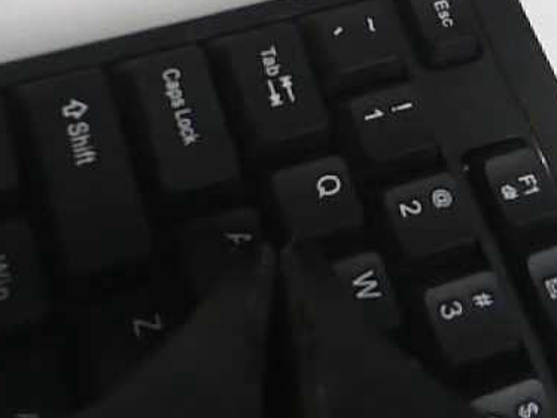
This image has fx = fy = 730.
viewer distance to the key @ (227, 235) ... 13.1 centimeters.
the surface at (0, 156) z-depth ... 13.0 centimeters.
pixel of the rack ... Not found.
